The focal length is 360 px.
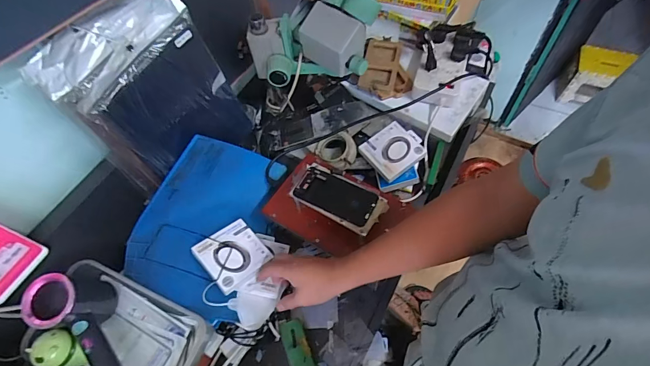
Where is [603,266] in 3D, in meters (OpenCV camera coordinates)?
(0.163, 0.049, 0.202)

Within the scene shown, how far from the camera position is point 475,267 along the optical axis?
1.306ft

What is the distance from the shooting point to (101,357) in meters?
0.508

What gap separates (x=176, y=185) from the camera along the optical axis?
66.1 cm

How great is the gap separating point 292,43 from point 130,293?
0.583m

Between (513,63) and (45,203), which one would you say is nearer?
(45,203)

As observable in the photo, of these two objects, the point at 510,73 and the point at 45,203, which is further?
the point at 510,73

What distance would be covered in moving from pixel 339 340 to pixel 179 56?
21.42 inches

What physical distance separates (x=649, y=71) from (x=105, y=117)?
0.586 metres

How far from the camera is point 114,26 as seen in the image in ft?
1.679

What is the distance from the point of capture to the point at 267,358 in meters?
0.633

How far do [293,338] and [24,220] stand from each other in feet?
1.564

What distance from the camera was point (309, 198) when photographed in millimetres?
635

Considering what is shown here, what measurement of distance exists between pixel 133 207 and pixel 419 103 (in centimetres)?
61.4

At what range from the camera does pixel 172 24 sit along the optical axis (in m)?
0.540

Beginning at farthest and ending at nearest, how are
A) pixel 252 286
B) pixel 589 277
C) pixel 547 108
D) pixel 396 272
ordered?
pixel 547 108
pixel 252 286
pixel 396 272
pixel 589 277

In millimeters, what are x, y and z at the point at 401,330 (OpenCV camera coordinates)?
(298, 571, 1354)

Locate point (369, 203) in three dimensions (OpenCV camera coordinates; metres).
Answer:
(0.079, 0.037, 0.621)

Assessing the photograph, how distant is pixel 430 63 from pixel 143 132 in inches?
22.92

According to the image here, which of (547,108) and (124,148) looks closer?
(124,148)

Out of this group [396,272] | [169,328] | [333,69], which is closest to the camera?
[396,272]

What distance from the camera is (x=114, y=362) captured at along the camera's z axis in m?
0.514

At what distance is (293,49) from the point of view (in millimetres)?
797
